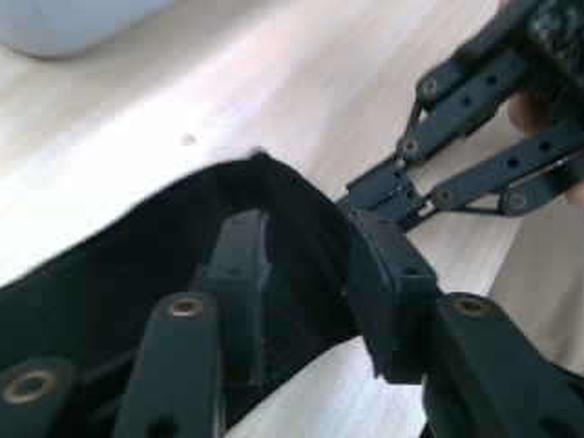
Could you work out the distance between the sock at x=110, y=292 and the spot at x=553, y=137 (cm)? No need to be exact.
16 cm

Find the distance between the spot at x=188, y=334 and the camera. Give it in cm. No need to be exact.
6 cm

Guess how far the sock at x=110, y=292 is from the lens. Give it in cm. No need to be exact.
14 cm

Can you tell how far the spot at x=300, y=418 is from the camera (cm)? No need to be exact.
15 cm

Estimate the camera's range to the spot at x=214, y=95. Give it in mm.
179 mm

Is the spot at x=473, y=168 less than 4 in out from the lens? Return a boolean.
false

